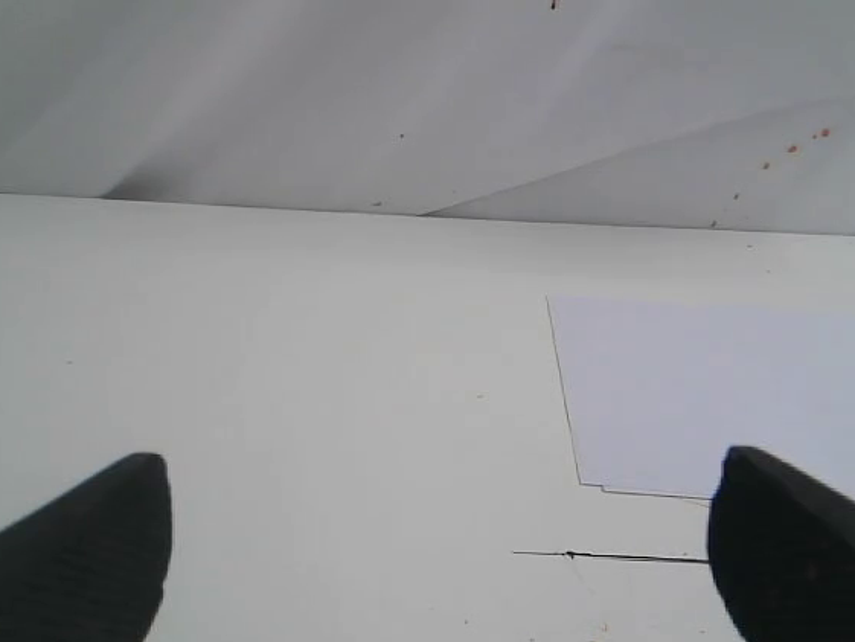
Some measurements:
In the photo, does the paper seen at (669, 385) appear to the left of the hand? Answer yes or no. No.
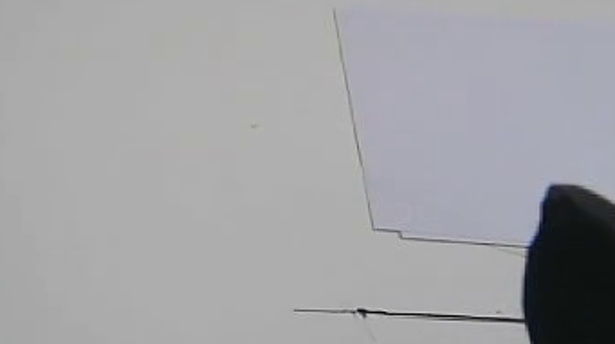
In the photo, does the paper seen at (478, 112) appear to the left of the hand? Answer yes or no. No.
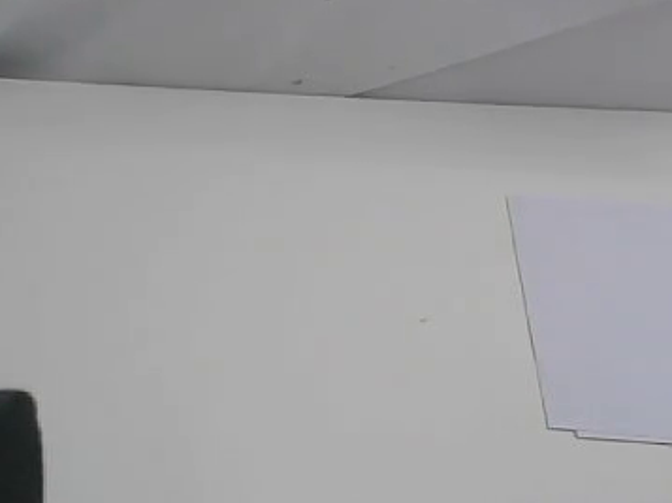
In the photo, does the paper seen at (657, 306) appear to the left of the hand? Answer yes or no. No.
